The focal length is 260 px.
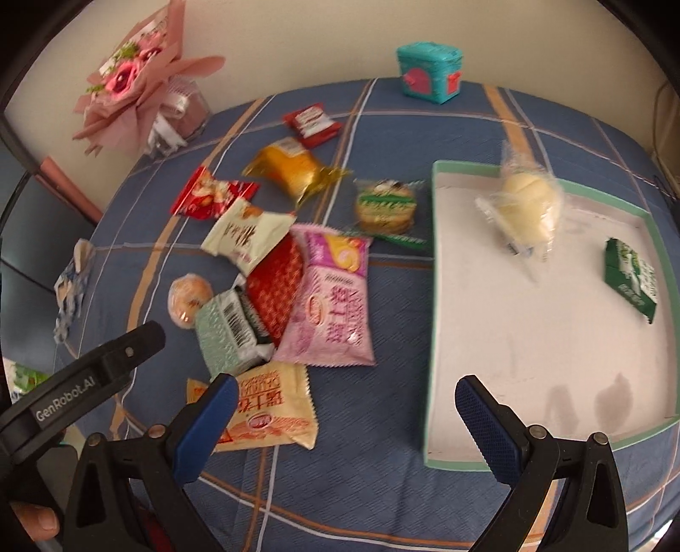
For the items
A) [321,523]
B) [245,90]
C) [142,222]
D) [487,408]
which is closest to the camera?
[487,408]

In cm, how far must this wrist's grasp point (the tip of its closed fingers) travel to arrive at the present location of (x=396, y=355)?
5.8

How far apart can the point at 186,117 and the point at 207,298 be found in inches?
17.24

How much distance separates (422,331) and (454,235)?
0.280ft

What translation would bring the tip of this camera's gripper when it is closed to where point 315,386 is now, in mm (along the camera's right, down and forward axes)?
(-21, 26, 49)

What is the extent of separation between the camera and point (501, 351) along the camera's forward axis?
157 millimetres

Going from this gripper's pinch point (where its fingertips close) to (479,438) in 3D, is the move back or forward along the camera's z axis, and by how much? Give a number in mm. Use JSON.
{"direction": "back", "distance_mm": 50}

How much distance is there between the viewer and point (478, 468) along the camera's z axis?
0.364ft

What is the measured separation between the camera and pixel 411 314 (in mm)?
184

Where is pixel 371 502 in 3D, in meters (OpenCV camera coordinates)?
(0.018, 0.137, 0.137)

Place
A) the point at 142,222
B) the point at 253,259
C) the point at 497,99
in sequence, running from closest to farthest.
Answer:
the point at 253,259, the point at 497,99, the point at 142,222

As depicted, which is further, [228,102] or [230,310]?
[228,102]

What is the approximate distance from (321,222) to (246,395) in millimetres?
160

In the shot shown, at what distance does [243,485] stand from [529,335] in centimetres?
24.6

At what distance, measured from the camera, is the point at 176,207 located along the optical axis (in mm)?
226

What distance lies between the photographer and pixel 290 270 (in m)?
0.208

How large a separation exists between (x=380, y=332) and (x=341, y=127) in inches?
10.47

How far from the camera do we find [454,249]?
19.2 centimetres

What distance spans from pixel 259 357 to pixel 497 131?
0.359 m

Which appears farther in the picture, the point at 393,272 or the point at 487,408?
the point at 393,272

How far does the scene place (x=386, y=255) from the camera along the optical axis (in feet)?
0.674

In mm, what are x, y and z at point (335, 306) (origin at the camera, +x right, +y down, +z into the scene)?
(-6, 4, 160)

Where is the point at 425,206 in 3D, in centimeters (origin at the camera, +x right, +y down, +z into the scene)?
(7.2, -8.2, 21.3)

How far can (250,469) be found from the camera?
16.1cm

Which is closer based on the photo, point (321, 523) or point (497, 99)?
point (321, 523)

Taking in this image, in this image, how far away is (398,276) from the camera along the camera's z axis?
19.7cm

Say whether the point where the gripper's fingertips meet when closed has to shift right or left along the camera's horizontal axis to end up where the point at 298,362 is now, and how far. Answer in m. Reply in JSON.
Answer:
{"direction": "left", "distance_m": 0.030}
